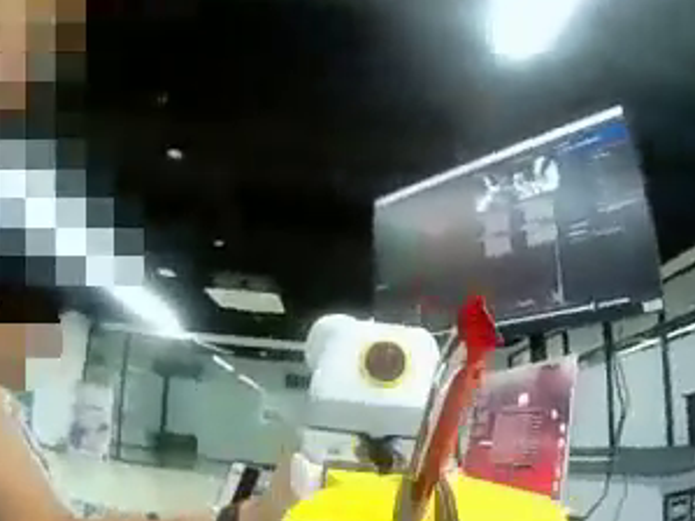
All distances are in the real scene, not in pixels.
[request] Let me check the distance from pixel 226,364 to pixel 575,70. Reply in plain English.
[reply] I'd say 494 centimeters.
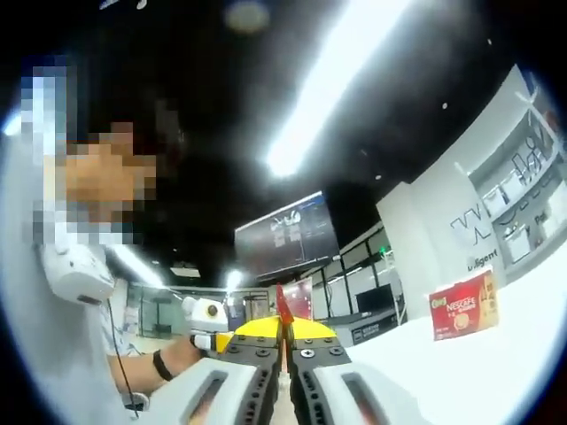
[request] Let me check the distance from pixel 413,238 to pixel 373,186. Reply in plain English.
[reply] I'd say 102 centimeters.
